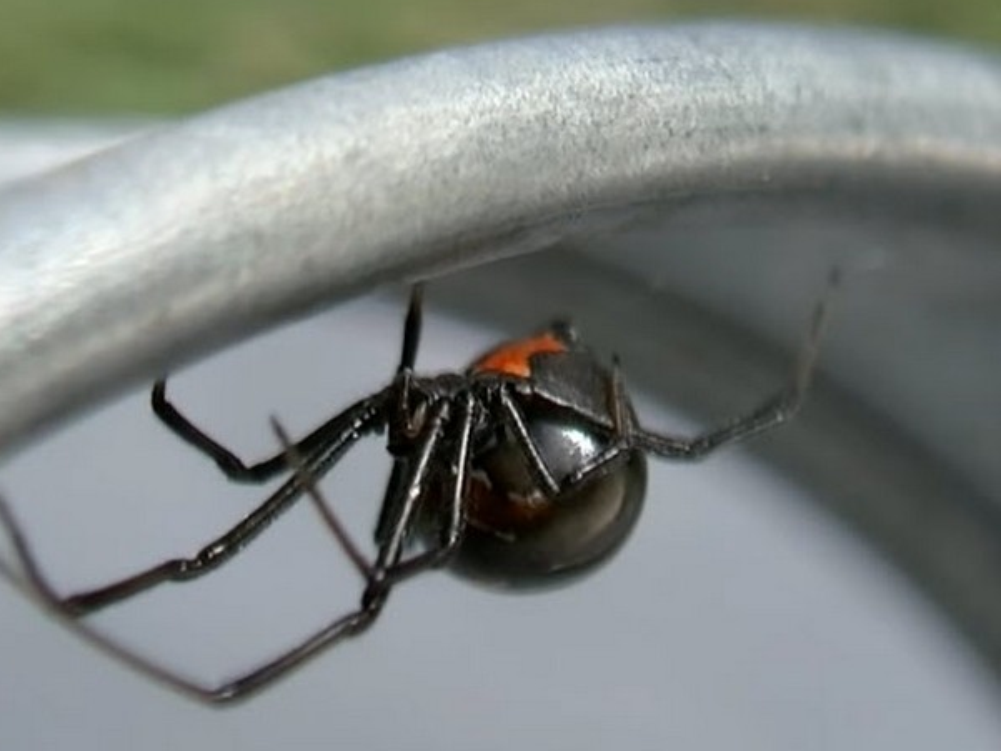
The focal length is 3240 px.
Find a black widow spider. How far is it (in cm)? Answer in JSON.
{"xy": [445, 495], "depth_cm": 13.7}
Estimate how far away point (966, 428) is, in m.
0.141
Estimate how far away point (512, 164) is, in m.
0.093
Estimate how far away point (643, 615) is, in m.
0.168
